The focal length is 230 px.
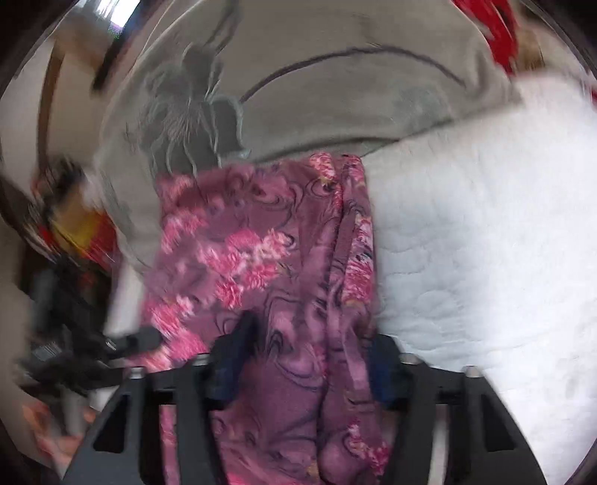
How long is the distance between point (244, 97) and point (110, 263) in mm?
814

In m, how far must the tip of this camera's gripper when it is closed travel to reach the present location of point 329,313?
0.025

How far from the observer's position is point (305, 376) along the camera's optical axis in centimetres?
9.3

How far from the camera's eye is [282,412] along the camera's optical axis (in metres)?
0.085

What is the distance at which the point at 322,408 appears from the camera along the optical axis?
87 millimetres

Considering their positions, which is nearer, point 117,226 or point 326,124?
point 326,124

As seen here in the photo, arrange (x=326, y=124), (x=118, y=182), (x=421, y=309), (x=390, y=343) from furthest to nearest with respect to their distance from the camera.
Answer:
(x=118, y=182) → (x=326, y=124) → (x=421, y=309) → (x=390, y=343)

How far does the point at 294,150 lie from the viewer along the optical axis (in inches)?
6.72

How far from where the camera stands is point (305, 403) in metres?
0.087

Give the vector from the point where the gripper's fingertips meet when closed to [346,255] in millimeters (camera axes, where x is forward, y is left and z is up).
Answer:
(-7, -23, 35)

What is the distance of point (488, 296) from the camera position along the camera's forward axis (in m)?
0.094

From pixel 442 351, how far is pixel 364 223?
0.087 meters

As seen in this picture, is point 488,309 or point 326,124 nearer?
point 488,309

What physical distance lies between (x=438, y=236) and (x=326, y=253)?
2.89 inches

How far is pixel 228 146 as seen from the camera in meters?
0.181

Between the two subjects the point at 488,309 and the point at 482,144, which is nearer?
the point at 488,309

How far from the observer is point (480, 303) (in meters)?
0.096

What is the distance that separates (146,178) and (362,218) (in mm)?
270

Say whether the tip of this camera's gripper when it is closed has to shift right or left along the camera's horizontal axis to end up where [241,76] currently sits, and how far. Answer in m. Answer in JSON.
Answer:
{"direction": "left", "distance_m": 0.050}

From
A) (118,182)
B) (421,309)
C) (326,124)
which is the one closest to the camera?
(421,309)

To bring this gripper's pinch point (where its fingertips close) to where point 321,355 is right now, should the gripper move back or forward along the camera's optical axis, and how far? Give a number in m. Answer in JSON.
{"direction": "back", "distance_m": 0.031}

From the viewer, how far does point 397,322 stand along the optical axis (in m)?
0.123

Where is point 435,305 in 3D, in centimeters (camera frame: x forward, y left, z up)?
(11.2, -7.6, -3.0)

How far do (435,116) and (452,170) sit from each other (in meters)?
0.045

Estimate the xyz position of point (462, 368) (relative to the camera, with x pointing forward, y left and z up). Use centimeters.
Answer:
(8.7, -8.4, -6.0)

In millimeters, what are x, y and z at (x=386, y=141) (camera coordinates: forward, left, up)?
(158, -66, 89)

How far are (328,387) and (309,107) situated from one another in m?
0.178
